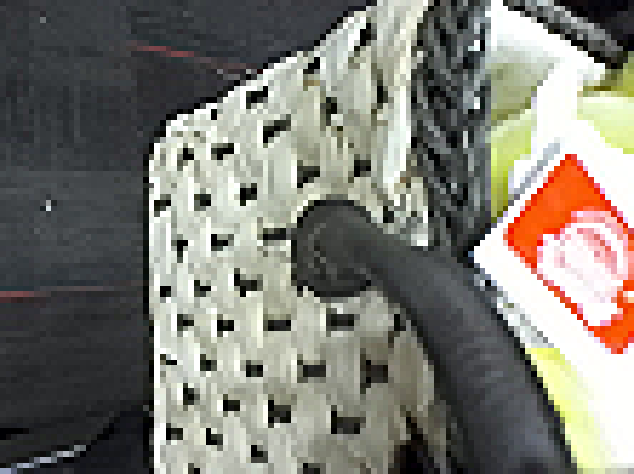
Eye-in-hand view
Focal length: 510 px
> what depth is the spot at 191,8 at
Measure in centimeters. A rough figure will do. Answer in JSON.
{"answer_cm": 106}
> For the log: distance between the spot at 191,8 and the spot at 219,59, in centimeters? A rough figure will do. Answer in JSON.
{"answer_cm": 11}
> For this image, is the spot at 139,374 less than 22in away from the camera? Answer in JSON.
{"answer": false}
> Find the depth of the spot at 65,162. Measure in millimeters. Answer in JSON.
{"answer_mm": 856}
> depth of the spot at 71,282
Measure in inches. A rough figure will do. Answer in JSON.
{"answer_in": 32}
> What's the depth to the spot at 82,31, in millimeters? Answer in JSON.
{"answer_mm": 920}
